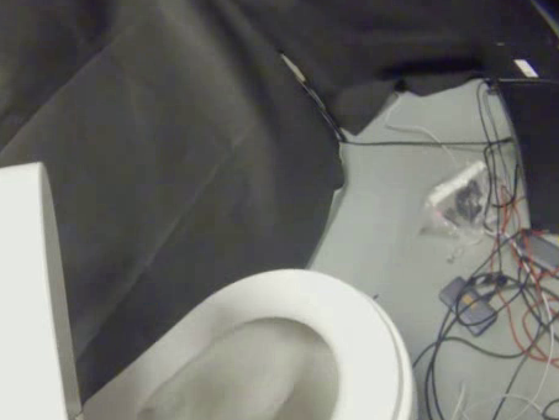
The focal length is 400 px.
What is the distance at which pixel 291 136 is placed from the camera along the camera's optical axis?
987 millimetres

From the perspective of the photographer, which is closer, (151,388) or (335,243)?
(151,388)

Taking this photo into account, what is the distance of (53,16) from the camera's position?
2.017ft

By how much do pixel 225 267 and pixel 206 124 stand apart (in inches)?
13.63

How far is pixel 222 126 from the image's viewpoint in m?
0.86

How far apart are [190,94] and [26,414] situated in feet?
2.65

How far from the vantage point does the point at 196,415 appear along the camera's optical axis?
0.42 metres

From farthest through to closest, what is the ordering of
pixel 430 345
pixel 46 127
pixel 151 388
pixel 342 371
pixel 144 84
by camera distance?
pixel 144 84
pixel 430 345
pixel 46 127
pixel 151 388
pixel 342 371

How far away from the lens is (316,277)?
1.357ft

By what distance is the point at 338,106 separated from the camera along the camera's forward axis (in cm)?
126.1

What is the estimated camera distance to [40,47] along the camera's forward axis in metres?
0.60

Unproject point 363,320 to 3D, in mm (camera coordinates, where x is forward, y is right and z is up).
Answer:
(344, 79, -102)

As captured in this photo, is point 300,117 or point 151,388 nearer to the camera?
point 151,388

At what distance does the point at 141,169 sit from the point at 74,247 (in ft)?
0.69

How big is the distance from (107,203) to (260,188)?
0.35 m

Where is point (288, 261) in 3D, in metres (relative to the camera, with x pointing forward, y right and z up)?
(0.966, 0.021, -0.135)

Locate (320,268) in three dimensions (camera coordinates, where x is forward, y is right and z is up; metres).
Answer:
(0.947, 0.097, -0.148)

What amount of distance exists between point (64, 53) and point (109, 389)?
2.161 ft

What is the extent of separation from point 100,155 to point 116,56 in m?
0.25

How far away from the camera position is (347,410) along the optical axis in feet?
0.94

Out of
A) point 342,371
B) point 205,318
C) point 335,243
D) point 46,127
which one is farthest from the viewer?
point 335,243

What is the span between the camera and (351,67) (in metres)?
1.26

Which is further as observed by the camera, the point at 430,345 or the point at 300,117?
the point at 300,117
